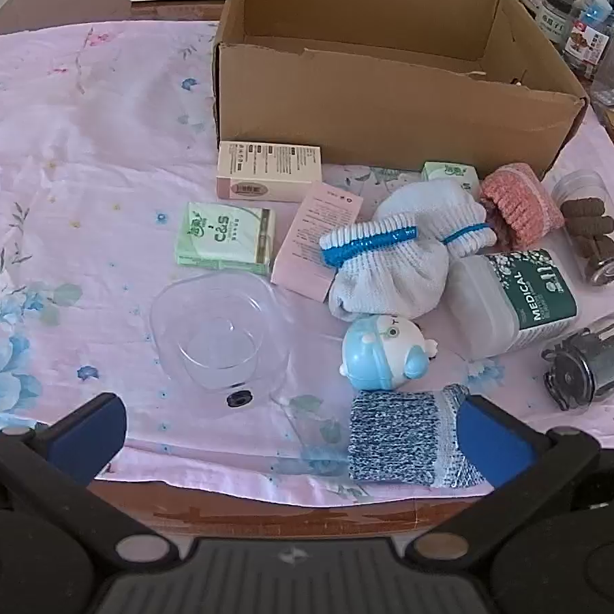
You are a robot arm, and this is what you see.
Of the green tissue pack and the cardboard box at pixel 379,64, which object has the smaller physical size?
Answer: The green tissue pack
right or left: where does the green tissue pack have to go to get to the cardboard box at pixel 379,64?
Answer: Right
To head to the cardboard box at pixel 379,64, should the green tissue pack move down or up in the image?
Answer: Up
